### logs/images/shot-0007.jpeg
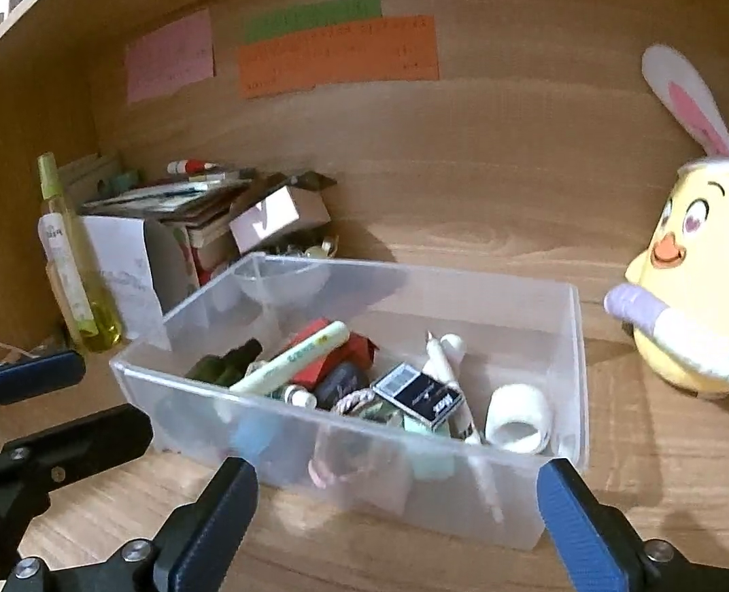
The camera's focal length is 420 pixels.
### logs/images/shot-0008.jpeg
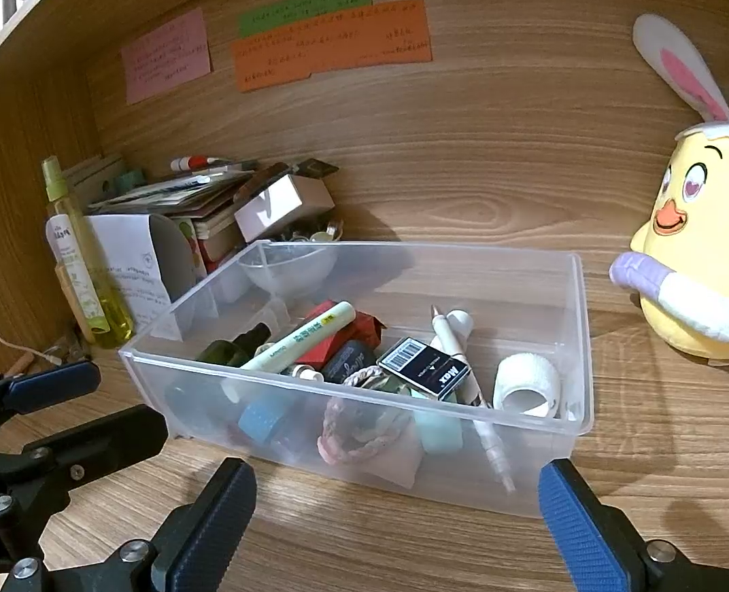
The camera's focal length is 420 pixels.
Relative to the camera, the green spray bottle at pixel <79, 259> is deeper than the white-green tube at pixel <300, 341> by 10.0 cm.
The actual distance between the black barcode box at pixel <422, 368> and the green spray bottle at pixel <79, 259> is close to 35.9 cm.
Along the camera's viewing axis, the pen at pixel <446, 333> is 27.0 cm out.
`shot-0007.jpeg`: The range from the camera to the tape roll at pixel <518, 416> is 21.0 cm.
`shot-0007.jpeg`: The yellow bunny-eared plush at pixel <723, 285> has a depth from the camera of 18.9 cm.
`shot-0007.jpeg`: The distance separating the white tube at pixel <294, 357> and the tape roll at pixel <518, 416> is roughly 13.8 cm.
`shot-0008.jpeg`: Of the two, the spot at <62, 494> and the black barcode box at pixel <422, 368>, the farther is the black barcode box at pixel <422, 368>.
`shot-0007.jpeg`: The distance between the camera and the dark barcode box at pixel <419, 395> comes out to 23.0 cm.
